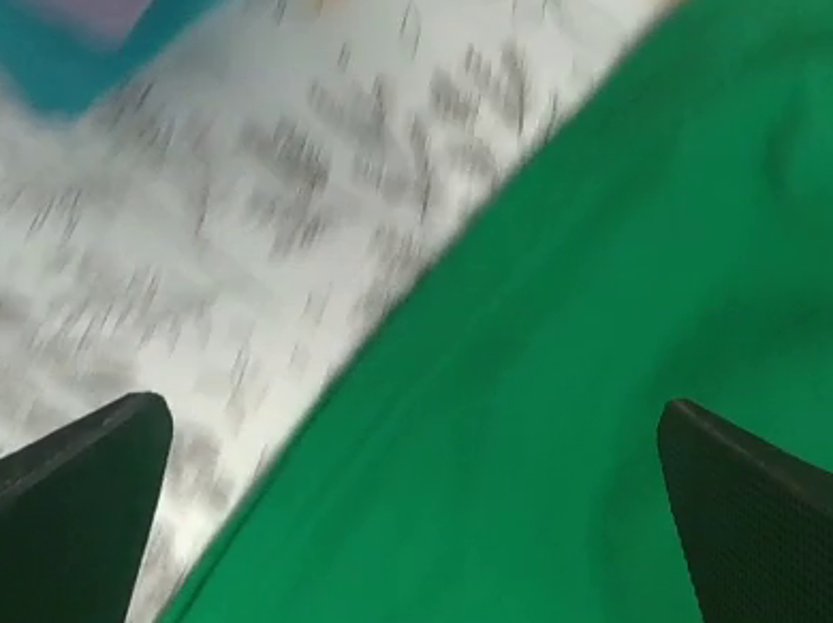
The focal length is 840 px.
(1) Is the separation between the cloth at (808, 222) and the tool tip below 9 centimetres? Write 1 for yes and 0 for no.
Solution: 0
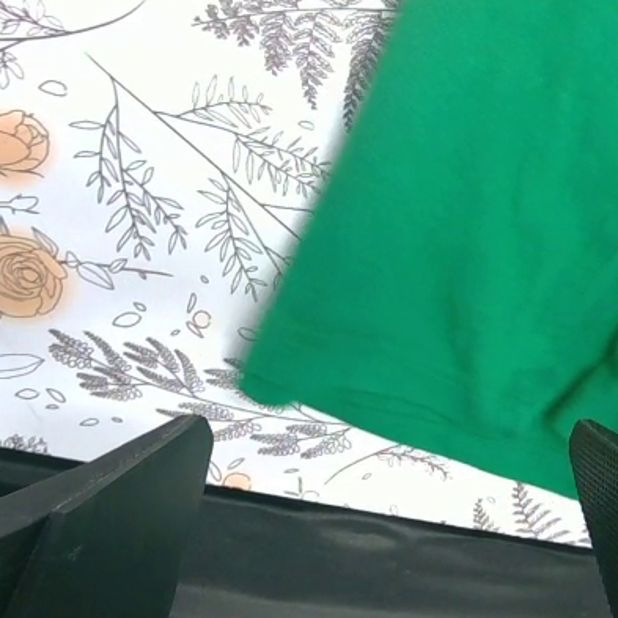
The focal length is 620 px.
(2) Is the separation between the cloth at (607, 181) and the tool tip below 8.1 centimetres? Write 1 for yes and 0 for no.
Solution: 0
